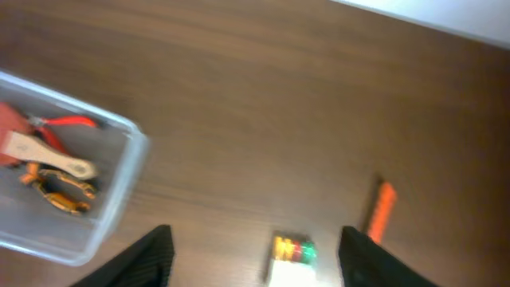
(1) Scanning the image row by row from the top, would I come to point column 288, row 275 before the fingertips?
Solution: Nope.
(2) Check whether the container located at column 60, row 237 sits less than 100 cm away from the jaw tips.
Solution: Yep.
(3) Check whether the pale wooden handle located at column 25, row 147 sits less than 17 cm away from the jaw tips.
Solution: Nope.
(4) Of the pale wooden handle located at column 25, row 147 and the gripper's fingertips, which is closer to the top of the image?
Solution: The pale wooden handle located at column 25, row 147.
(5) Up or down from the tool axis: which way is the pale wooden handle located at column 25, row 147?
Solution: Down.
